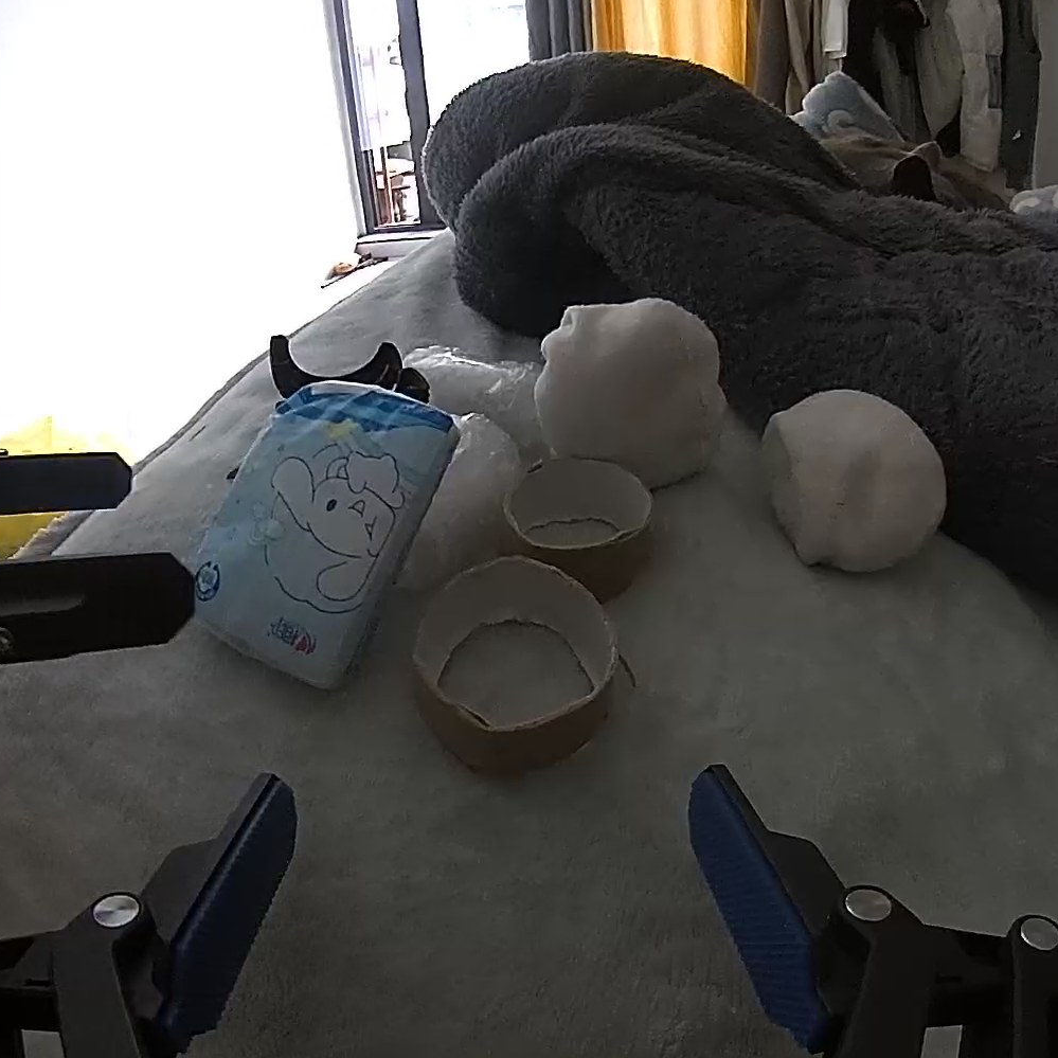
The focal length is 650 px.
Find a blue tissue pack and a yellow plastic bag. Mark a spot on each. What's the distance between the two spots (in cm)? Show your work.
Blue tissue pack: at (307, 541), depth ≈ 15.2 cm
Yellow plastic bag: at (1, 532), depth ≈ 84.2 cm
Difference across the image ≈ 76.7 cm
Depth difference = 84.2 − 15.2 = 69.0 cm
Straight-line distance = √(difference across the image² + depth difference²) = √(76.7² + 69.0²) = 103.2 cm
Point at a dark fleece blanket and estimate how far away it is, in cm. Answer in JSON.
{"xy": [589, 192], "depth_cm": 25.5}
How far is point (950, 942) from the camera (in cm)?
6.3
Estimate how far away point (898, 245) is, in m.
0.235
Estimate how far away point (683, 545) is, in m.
0.200
